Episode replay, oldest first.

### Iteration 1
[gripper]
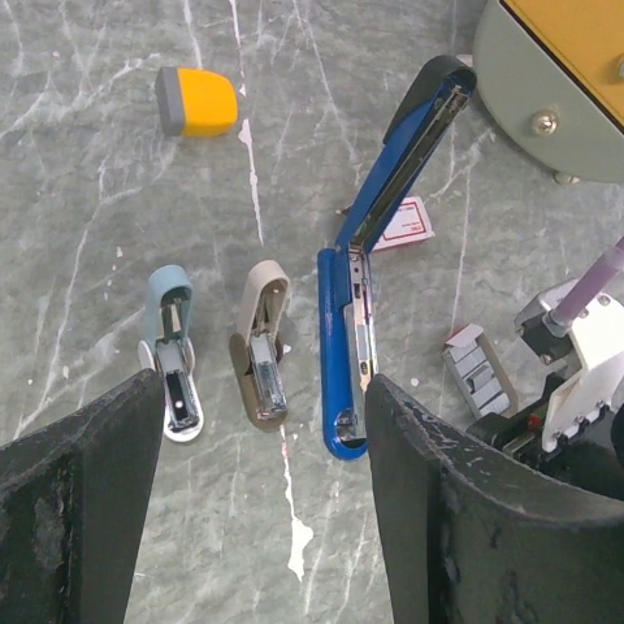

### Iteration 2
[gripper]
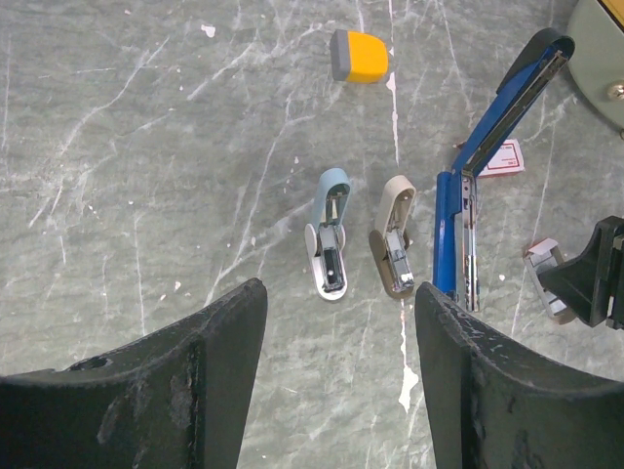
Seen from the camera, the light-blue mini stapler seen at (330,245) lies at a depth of 14 in.
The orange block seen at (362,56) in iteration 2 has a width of 2 in.
